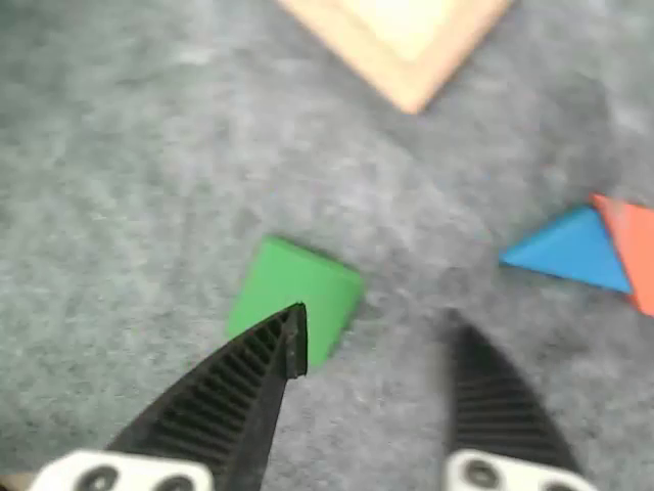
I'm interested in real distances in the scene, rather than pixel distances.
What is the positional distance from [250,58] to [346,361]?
0.10 meters

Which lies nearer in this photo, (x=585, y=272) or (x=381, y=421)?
(x=585, y=272)

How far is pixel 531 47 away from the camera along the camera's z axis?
0.14 meters

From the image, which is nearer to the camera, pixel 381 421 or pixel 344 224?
pixel 344 224

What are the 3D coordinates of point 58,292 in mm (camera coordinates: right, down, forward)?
(-92, 15, 153)

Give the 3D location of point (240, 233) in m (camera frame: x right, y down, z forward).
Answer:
(-0.032, -0.004, 0.151)

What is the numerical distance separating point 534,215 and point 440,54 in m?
0.06

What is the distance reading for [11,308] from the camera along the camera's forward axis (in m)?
0.15

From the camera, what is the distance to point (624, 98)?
14.6cm

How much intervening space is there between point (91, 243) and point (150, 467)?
3.89 inches

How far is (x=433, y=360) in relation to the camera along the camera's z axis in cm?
16.8

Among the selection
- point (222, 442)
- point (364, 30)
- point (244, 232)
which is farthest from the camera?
point (244, 232)

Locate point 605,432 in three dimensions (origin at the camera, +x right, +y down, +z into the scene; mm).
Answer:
(105, 73, 182)

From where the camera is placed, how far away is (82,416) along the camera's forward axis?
0.17 meters

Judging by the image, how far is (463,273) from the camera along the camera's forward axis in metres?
0.16

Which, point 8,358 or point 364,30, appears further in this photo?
point 8,358

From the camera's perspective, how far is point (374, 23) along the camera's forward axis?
0.13 metres

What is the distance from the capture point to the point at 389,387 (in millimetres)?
170

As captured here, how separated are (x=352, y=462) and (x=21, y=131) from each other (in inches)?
6.30

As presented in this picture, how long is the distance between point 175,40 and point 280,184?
0.167ft

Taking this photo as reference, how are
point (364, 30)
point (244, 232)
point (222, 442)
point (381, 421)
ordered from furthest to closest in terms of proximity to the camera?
point (381, 421)
point (244, 232)
point (364, 30)
point (222, 442)

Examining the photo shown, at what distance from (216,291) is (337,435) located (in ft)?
0.24

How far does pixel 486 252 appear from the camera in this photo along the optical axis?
0.16 meters
